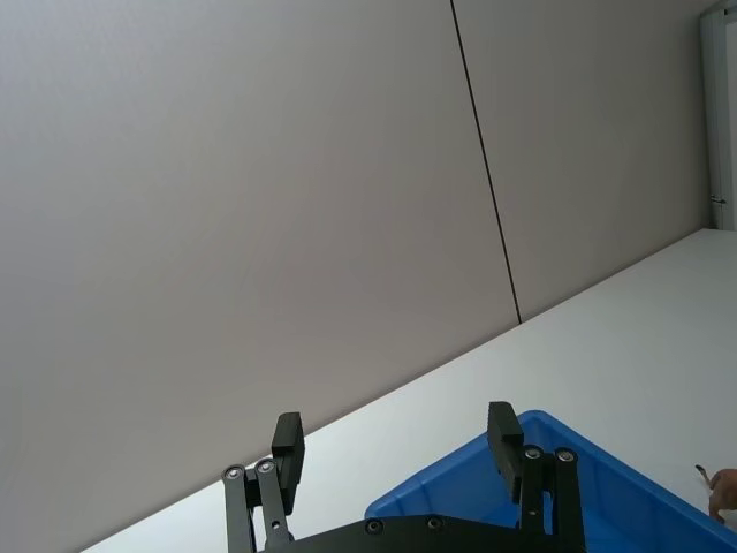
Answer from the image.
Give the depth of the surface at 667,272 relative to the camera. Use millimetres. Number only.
702
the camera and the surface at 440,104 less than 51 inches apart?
yes
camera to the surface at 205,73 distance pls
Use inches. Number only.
18.4
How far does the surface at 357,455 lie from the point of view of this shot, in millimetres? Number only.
511
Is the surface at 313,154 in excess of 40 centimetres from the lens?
yes
